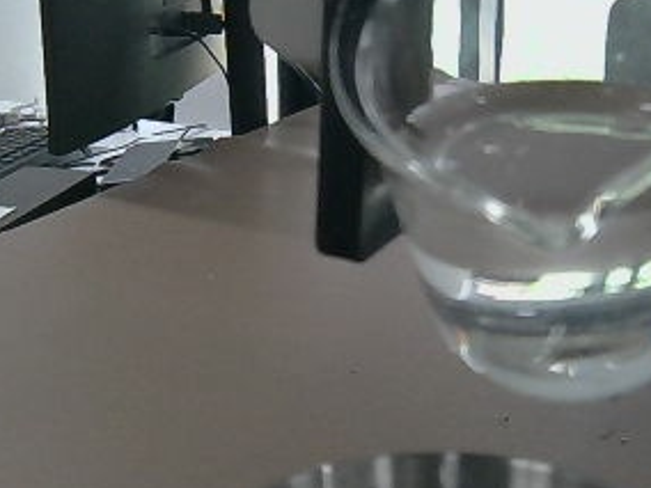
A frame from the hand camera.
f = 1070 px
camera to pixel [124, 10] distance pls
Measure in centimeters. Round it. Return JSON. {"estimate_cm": 100}
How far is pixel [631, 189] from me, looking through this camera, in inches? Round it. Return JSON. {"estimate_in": 5}
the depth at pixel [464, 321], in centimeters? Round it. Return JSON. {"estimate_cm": 14}
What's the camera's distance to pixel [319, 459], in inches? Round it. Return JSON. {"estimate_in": 20}
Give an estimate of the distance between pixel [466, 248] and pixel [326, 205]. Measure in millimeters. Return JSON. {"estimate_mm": 32}
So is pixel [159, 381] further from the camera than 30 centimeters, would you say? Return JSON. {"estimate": true}
